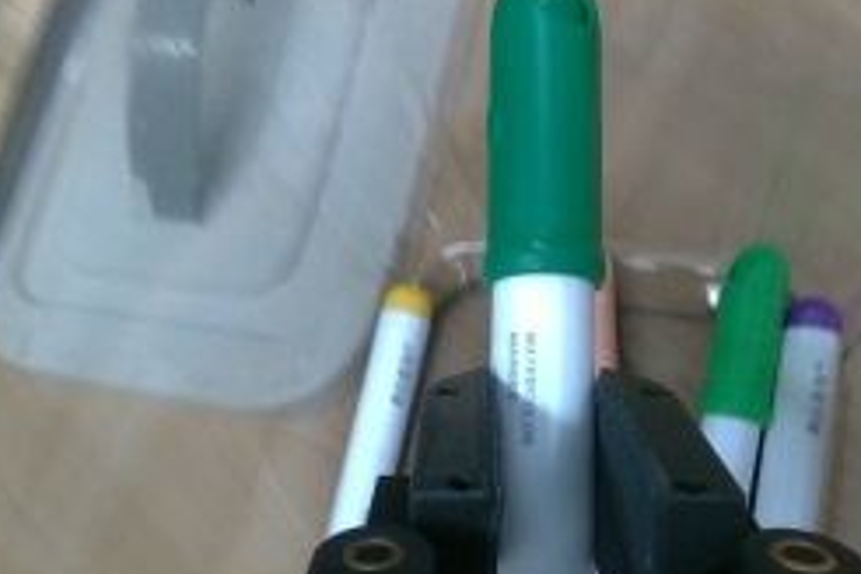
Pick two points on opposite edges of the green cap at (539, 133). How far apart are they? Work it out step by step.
Actual size ≈ 1.6 cm
Endpoints: (491, 133), (600, 133)
Size in pixels = 600 - 491 = 109 px
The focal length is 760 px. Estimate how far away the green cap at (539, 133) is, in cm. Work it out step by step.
Depth = focal length · actual size / size in pixels = 760 · 1.6 / 109 = 11.2 cm
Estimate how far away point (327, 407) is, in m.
0.240
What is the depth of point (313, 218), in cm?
25.0
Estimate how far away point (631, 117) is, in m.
0.235
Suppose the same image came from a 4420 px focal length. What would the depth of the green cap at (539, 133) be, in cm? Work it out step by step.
Depth = focal length · actual size / size in pixels = 4420 · 1.6 / 109 = 64.9 cm
